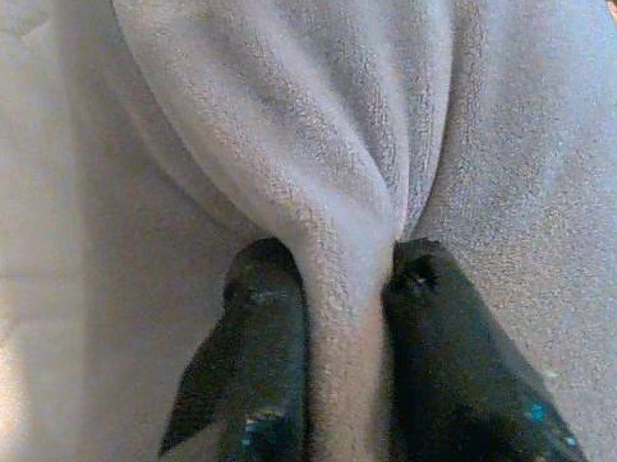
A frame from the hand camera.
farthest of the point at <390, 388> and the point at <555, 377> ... The point at <555, 377>.
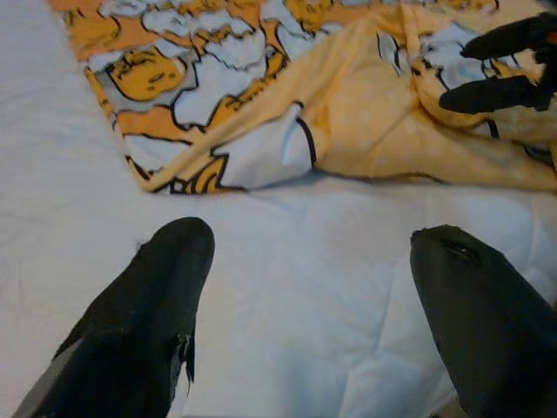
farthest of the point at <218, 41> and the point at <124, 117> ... The point at <218, 41>.
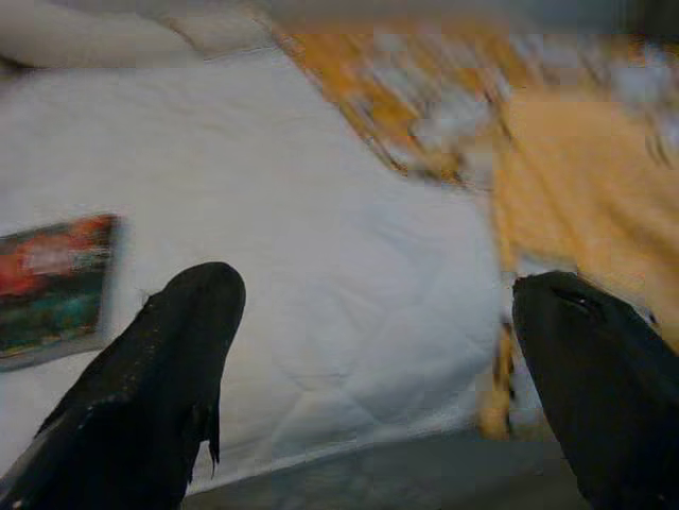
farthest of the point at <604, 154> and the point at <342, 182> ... The point at <342, 182>.
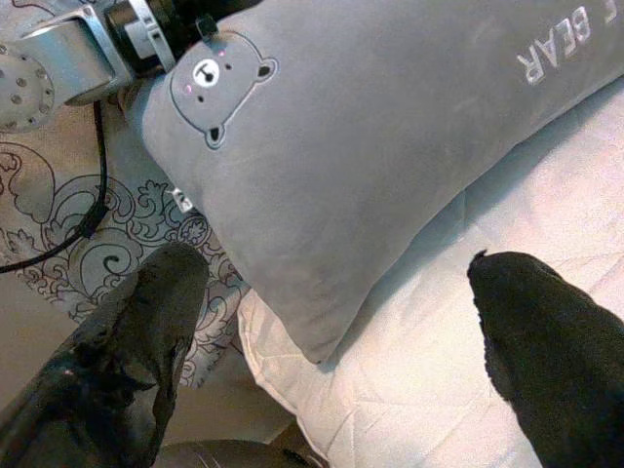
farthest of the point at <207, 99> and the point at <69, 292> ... The point at <69, 292>.
